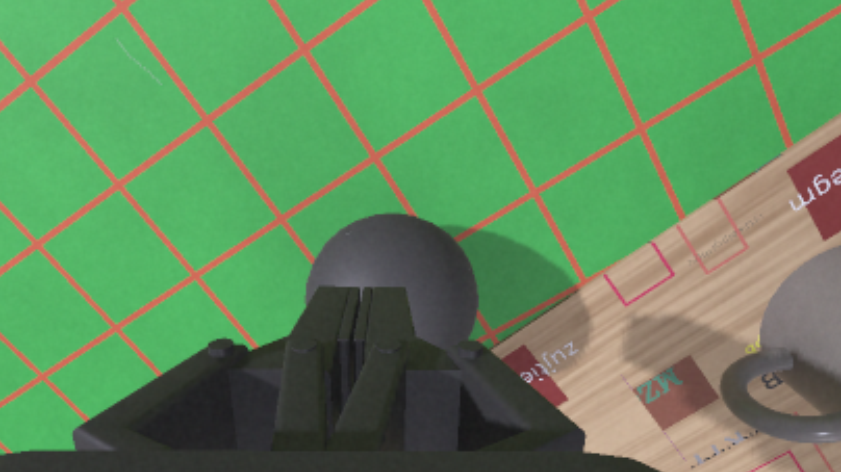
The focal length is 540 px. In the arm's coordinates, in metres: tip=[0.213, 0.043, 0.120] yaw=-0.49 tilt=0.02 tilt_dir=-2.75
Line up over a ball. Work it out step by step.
Ball: pixel (409, 265)
Where the gripper would land: (373, 267)
Offset right in the picture ~ 0.012 m
Offset up in the picture ~ 0.001 m
Picture right, in the arm's axes = (cos(yaw), sin(yaw)) = (cos(-0.49), sin(-0.49)) = (0.882, -0.471)
Picture up, in the arm's axes = (-sin(yaw), cos(yaw)) = (0.471, 0.882)
Move = offset right * picture right + offset up * picture up = 0.012 * (0.882, -0.471) + 0.001 * (0.471, 0.882) = (0.011, -0.005) m
Goal = tip + move = (0.213, 0.043) + (0.011, -0.005) = (0.224, 0.038) m
Distance to move = sqrt(0.011**2 + (-0.005)**2) = 0.012 m
Lined up before the move (within 0.02 m)? 0.012 < 0.02, so yes
